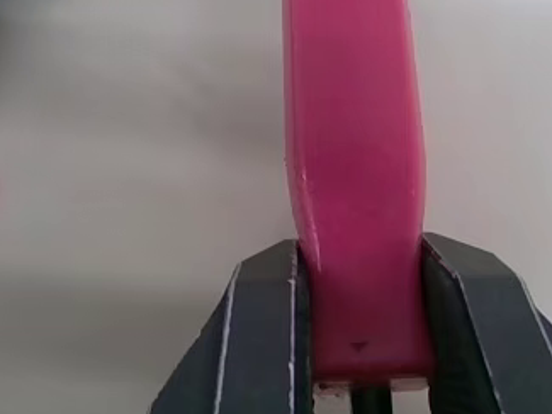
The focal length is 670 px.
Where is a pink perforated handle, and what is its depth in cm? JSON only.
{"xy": [354, 156], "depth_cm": 9.1}
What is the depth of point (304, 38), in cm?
9.8
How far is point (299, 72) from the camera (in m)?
0.097
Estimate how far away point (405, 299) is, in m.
0.084
